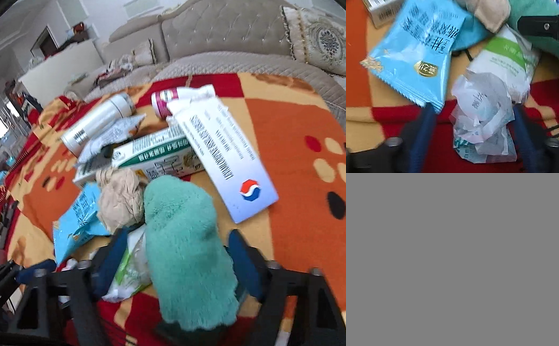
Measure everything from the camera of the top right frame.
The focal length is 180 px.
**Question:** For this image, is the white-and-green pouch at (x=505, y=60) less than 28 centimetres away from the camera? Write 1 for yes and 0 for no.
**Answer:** 1

